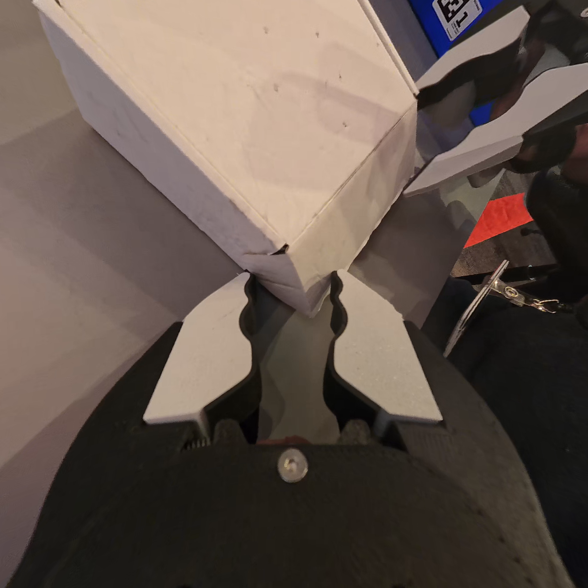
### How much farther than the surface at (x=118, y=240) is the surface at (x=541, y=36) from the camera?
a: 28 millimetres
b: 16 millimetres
a

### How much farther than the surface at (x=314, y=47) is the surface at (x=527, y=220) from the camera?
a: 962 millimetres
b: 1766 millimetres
a

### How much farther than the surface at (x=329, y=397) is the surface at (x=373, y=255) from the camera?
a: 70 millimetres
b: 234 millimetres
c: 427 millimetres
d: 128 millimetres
d

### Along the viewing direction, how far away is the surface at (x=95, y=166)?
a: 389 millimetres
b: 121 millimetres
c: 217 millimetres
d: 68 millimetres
b

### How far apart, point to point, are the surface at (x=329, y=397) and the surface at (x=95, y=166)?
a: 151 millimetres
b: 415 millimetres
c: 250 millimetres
a

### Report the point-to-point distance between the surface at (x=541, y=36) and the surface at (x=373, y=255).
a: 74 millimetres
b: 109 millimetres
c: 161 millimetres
c

